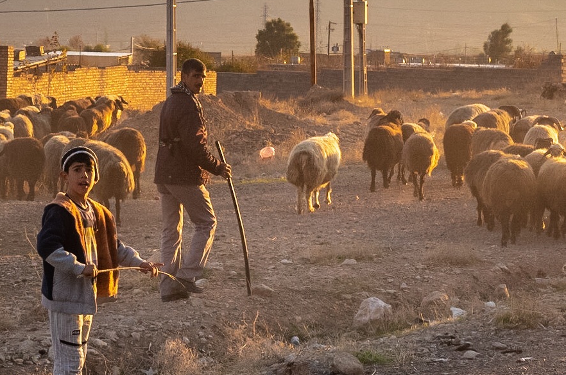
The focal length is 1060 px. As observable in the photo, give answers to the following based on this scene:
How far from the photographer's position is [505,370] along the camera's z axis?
26.5ft

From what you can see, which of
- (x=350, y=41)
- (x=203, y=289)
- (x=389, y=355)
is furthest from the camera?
(x=350, y=41)

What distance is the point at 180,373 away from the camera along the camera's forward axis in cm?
793

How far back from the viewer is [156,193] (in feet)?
62.0

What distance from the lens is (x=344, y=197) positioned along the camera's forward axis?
716 inches

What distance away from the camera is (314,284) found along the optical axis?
11307mm

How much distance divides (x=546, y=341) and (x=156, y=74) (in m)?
33.0

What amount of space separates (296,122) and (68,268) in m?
22.5

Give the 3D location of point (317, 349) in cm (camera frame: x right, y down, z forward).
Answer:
(30, 136, 895)

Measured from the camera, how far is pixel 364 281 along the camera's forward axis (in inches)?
456

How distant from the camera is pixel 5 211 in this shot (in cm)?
1572

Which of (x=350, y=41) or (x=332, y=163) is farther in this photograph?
(x=350, y=41)

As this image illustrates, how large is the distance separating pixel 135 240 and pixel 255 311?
4.50 metres

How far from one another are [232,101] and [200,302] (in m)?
19.4

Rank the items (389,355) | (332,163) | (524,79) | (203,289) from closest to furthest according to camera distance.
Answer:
1. (389,355)
2. (203,289)
3. (332,163)
4. (524,79)

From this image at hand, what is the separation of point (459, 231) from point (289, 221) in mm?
2538

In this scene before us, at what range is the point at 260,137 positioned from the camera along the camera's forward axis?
25.0 metres

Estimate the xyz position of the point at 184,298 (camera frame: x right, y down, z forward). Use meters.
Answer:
(-0.92, 1.04, 10.14)

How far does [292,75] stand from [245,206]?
33692 mm

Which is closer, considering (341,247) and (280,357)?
(280,357)

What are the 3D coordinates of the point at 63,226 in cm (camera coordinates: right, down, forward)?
(-126, 22, 627)

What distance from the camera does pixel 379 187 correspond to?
19.3 meters

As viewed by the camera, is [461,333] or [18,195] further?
[18,195]
